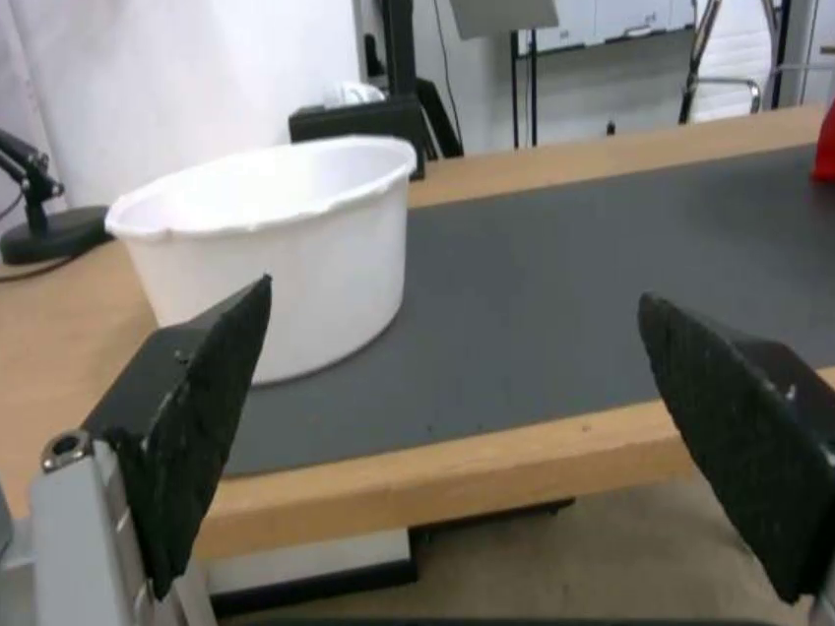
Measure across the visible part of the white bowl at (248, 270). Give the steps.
Physical span ≈ 18.0 cm
Edge pixels: (149, 300), (405, 223)
Span in the image = sqrt((405 - 149)^2 + (300 - 223)^2) = 267 px
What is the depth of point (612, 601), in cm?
106.9
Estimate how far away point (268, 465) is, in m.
0.264
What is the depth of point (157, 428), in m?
0.077
